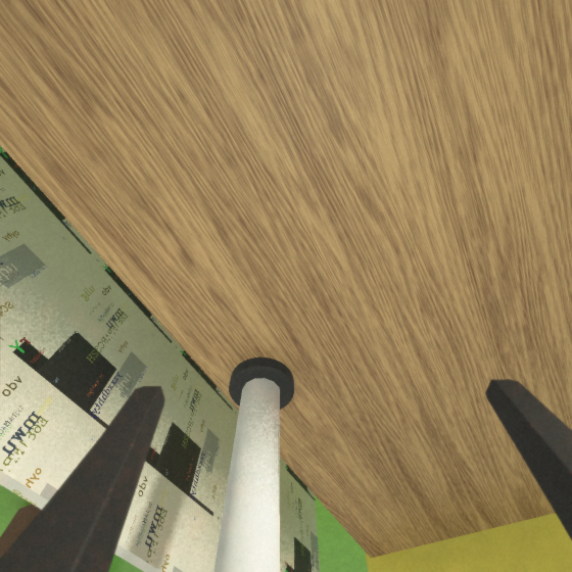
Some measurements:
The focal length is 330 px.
Depth ordering question: pixel (7, 494) in front of pixel (540, 341) relative to the camera?
A. No
B. Yes
A.
Tell me the distance from the camera to pixel (110, 341).
A. 50.7 centimetres
B. 78.7 centimetres
A.
How much distance lies between pixel (540, 341) and pixel (51, 59), point to point?
A. 20.6 centimetres
B. 107.3 centimetres
C. 35.7 centimetres
D. 61.9 centimetres
D.
